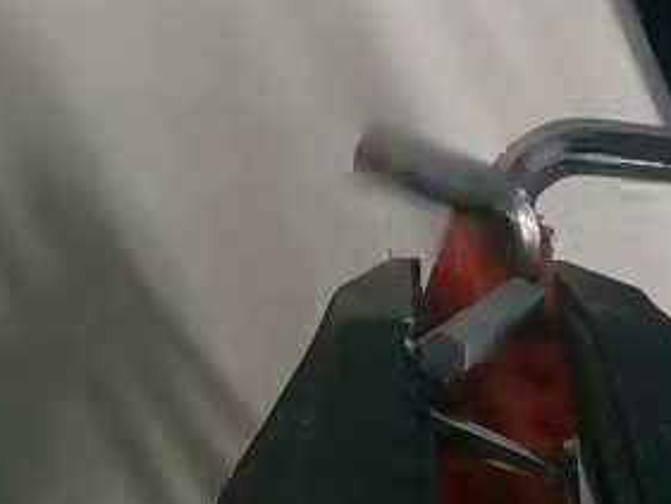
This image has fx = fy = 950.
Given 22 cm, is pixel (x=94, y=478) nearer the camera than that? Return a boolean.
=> True
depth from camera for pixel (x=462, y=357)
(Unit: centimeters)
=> 8.2 cm.
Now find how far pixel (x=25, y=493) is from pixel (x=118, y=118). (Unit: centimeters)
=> 4.7 cm.
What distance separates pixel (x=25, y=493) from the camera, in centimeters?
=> 9.3 cm.
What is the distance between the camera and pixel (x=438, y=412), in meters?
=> 0.084 m.
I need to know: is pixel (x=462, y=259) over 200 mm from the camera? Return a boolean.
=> False
